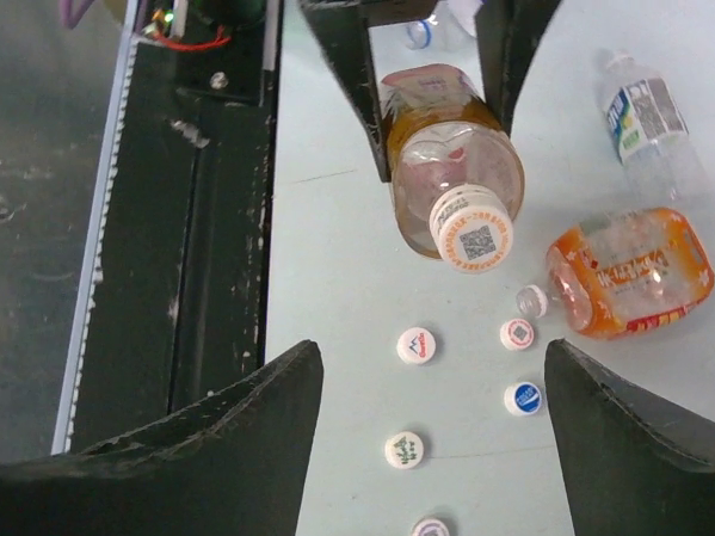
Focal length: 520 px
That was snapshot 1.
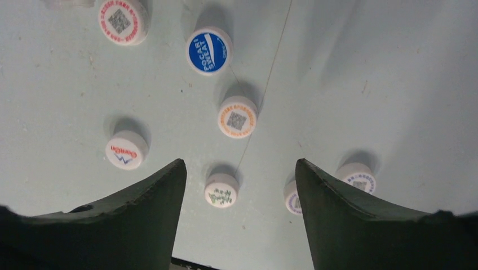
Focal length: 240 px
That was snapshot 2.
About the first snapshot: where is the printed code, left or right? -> Right
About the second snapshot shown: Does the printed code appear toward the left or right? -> Left
